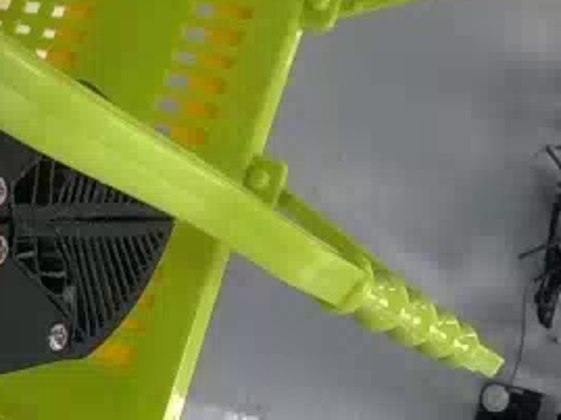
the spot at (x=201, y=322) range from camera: 0.351 m
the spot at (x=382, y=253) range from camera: 2.818 m
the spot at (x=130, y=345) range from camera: 0.352 m
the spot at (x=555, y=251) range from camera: 4.944 m
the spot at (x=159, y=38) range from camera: 0.393 m
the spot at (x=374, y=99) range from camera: 2.577 m
